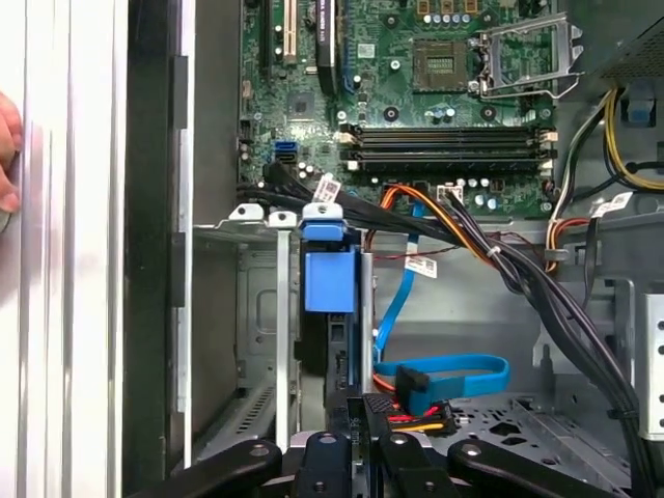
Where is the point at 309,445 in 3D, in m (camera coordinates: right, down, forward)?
(-0.005, 0.050, 0.108)

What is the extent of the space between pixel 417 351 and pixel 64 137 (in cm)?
35.5

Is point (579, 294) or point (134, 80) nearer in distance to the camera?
point (134, 80)

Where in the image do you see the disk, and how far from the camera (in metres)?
(330, 281), 0.181 metres

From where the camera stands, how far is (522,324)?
0.33 m

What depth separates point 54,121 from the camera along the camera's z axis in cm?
35.7

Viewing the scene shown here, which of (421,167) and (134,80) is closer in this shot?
(134,80)

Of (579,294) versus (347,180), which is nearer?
(579,294)

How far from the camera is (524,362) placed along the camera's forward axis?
1.081 feet

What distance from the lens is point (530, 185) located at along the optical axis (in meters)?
0.32

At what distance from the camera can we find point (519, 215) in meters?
0.32

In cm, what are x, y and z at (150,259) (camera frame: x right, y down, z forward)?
(-7.4, 0.2, 16.9)

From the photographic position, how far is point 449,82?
31.7 centimetres

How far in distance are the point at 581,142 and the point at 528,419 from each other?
208 mm

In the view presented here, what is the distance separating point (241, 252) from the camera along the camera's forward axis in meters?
0.34

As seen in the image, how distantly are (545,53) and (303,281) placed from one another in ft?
0.91

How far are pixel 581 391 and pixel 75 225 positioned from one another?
1.383 ft

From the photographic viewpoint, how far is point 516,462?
101mm

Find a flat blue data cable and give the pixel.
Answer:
[446, 367]
